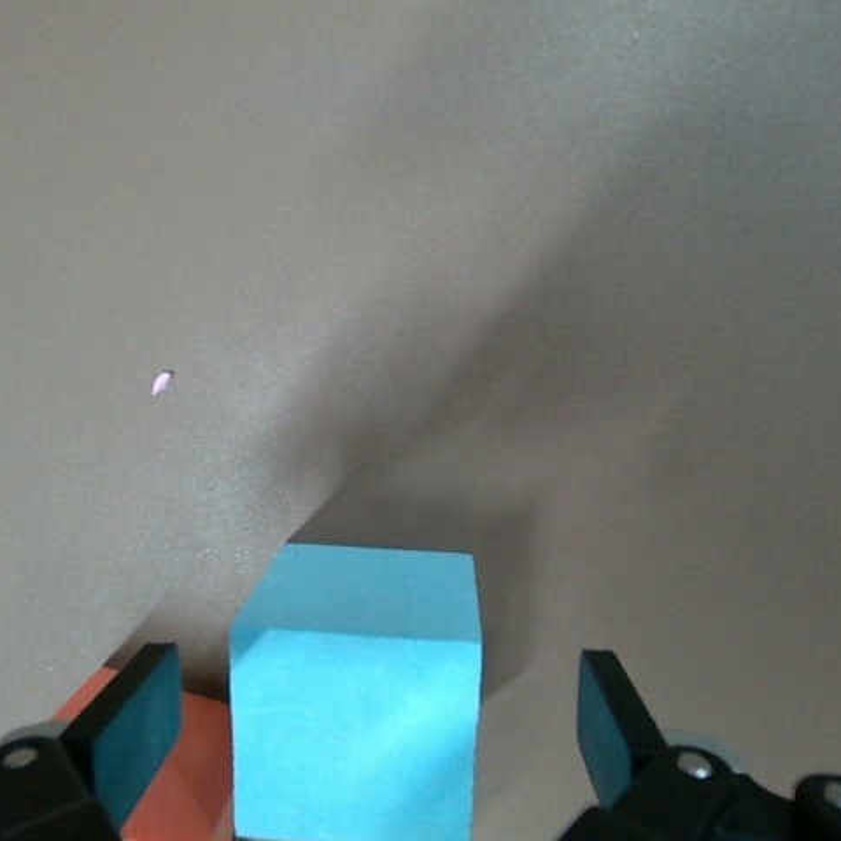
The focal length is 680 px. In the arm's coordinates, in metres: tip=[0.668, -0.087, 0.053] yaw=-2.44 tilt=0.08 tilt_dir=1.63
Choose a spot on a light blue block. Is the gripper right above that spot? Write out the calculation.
Light blue block: at (360, 691)
Going straight down, the gripper lands at: (379, 684)
Gap right in the image ≈ -0.005 m
Gap up in the image ≈ -0.001 m
Image right, in the arm's axes = (cos(yaw), sin(yaw)) = (cos(-2.44), sin(-2.44)) = (-0.764, -0.645)
Image up, in the arm's axes = (-sin(yaw), cos(yaw)) = (0.645, -0.764)
Move = gap right * image right + gap up * image up = -0.005 * (-0.764, -0.645) + (-0.001) * (0.645, -0.764) = (0.003, 0.004) m
New position = tip + move = (0.668, -0.087) + (0.003, 0.004) = (0.671, -0.083) m
Distance to move = sqrt(0.003^2 + 0.004^2) = 0.005 m
Lined up (within 0.02 m)? 0.005 < 0.02, so yes
